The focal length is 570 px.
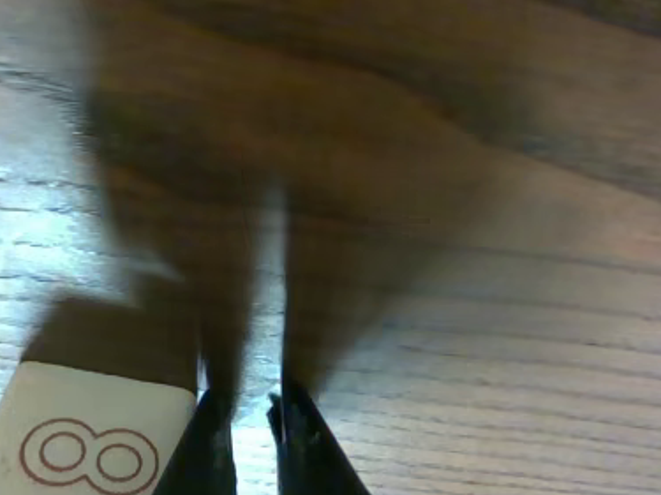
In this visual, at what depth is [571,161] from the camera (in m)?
0.079

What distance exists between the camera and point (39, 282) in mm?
79

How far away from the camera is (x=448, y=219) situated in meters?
0.081

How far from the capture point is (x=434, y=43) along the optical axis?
68mm

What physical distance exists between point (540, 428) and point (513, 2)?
73mm

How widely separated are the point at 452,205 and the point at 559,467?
0.061m

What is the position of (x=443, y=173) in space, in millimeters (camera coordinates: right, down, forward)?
(14, -10, 77)

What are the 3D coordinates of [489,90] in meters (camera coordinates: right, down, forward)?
(0.019, -0.019, 0.072)

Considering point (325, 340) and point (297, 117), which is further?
point (325, 340)

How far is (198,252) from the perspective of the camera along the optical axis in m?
0.079

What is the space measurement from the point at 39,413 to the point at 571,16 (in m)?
0.089

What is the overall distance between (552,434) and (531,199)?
0.048 m

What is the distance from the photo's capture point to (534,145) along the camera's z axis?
77 mm

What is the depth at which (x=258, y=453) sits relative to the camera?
10.4cm

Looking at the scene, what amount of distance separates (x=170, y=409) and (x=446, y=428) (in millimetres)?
48

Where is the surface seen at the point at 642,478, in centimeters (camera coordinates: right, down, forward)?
(5.6, 4.2, 11.7)

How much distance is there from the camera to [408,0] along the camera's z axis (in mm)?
65

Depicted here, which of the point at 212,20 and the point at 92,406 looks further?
the point at 92,406

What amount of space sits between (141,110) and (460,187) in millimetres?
43

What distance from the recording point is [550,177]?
8.0cm
